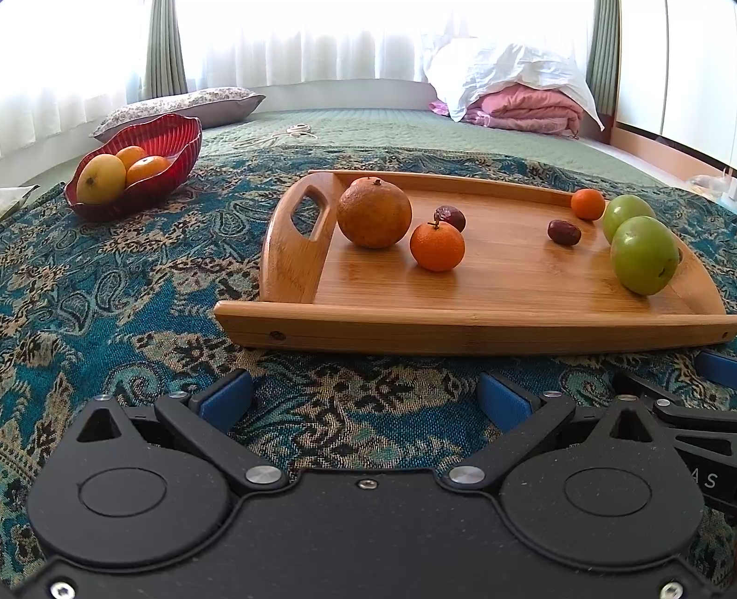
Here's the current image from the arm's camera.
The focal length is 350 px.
At what distance from the camera does pixel (x=485, y=154) appear? [m] Answer in a sentence. -> Pixel (x=485, y=154) lies at roughly 0.578 meters from the camera.
At what distance from the camera does pixel (x=445, y=190) appear? [m] Answer in a sentence. -> Pixel (x=445, y=190) lies at roughly 0.362 meters from the camera.
At what distance from the camera does pixel (x=372, y=41) appear? [m] Answer in a sentence. -> Pixel (x=372, y=41) lies at roughly 1.285 meters from the camera.
At what distance from the camera does pixel (x=323, y=361) appear? [m] Answer in a sentence. -> Pixel (x=323, y=361) lies at roughly 0.166 meters from the camera.
At what distance from the camera does pixel (x=555, y=263) appear? [m] Answer in a sentence. -> Pixel (x=555, y=263) lies at roughly 0.243 meters from the camera.
At what distance from the camera does pixel (x=556, y=276) appear? [m] Answer in a sentence. -> Pixel (x=556, y=276) lies at roughly 0.226 meters from the camera.
what depth is pixel (x=525, y=131) at
[m] Answer in a sentence. -> The photo places pixel (x=525, y=131) at a depth of 1.164 meters.
Between pixel (x=555, y=263) and pixel (x=485, y=154), how far is it? [m] Answer in a sentence. -> The real-world distance between pixel (x=485, y=154) and pixel (x=555, y=263) is approximately 0.419 meters.
